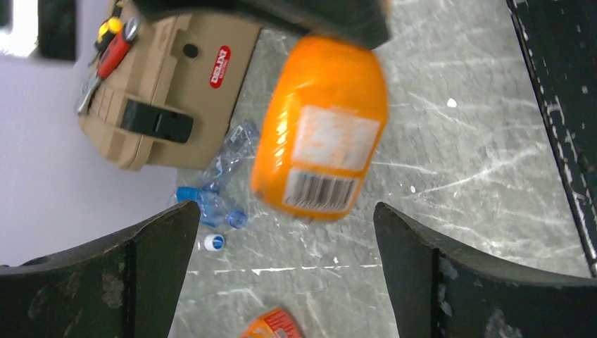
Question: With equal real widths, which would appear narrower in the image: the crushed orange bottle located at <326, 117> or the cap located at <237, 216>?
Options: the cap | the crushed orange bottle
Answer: the cap

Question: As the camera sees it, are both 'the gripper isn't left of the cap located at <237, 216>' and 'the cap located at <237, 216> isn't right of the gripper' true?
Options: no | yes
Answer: yes

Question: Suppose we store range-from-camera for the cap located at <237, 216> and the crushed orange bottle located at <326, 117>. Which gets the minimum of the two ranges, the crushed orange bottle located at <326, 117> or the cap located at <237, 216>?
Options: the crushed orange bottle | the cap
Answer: the crushed orange bottle

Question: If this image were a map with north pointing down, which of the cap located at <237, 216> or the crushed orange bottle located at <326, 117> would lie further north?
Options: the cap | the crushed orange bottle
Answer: the cap

